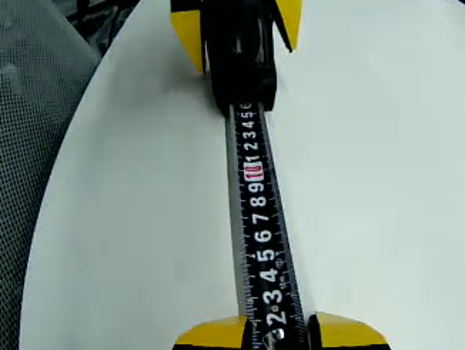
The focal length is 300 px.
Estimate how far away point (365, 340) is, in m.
0.082
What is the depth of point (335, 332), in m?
0.089
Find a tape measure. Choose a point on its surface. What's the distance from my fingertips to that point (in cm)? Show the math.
Where the fingertips would meet: pixel (282, 313), depth ~ 12.5 cm
Tape measure: pixel (271, 303), depth ~ 12.2 cm
Forward = object depth - fingertip depth = 12.2 - 12.5 = -0.3 cm
Right of the fingertips ~ -0.5 cm
Down from the fingertips ~ -0.7 cm
Total distance = sqrt(forward**2 + right**2 + down**2) = sqrt((-0.3)**2 + (-0.5)**2 + (-0.7)**2) = 0.9 cm
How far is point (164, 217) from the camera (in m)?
0.163
